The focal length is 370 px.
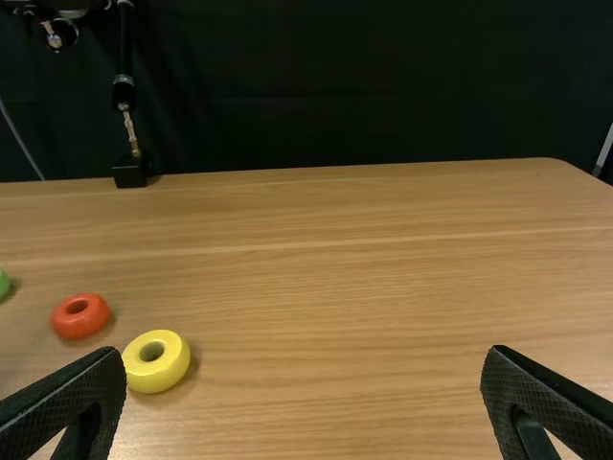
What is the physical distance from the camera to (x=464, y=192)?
52.6 cm

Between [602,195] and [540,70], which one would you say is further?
[540,70]

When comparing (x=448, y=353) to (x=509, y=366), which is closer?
(x=509, y=366)

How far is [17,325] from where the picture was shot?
32.5 cm

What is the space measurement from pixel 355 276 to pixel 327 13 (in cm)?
47.2

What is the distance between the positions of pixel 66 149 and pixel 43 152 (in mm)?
44

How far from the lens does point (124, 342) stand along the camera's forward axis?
304 millimetres

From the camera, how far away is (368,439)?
0.756 ft

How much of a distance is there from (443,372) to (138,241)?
0.352 m

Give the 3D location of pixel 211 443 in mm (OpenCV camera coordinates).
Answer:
(-56, 133, 231)

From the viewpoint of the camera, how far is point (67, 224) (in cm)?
48.0

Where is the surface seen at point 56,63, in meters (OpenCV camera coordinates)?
(-0.405, -0.280, 0.611)

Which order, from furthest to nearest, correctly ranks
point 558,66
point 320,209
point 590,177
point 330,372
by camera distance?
1. point 558,66
2. point 590,177
3. point 320,209
4. point 330,372

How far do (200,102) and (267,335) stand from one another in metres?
0.510

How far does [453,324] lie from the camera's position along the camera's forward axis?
31.1 centimetres

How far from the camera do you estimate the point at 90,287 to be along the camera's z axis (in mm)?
367

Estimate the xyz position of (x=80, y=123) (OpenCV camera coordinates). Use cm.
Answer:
(-39.4, -19.5, 66.1)

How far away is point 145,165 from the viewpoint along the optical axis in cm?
58.6

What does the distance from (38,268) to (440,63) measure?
0.682m

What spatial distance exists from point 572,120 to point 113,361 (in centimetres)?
89.0

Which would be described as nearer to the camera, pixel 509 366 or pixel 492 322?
pixel 509 366

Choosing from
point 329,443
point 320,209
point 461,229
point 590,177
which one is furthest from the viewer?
point 590,177

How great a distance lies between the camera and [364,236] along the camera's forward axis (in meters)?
0.433
